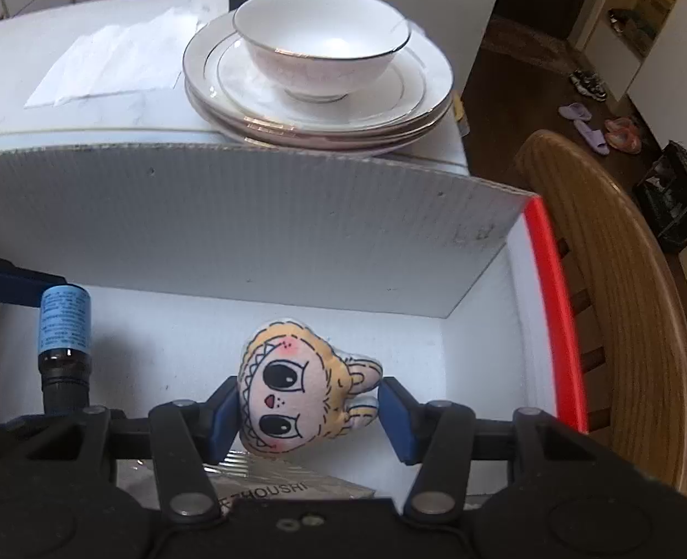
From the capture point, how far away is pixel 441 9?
3.157 feet

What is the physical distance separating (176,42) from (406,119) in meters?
0.27

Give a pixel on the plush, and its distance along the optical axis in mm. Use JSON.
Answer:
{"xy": [301, 399], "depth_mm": 123}

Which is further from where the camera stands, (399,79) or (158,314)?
(399,79)

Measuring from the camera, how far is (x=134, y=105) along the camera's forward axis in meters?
0.29

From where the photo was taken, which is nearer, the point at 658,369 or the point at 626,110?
the point at 658,369

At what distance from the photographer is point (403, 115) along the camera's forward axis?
0.24 meters

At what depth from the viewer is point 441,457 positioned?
0.07m

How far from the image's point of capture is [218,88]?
253mm

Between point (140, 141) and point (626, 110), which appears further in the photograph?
point (626, 110)

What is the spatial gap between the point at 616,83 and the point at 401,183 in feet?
8.66

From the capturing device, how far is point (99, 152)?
126 mm

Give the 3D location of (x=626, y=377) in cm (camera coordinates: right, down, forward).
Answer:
(22.1, 7.3, 25.5)

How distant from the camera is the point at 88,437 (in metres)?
0.07

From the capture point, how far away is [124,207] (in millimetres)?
152

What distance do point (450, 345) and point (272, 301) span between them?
99 mm

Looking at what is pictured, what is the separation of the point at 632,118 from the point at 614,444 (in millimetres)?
2372

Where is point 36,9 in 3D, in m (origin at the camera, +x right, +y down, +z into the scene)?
(-0.855, -0.789, 0.721)
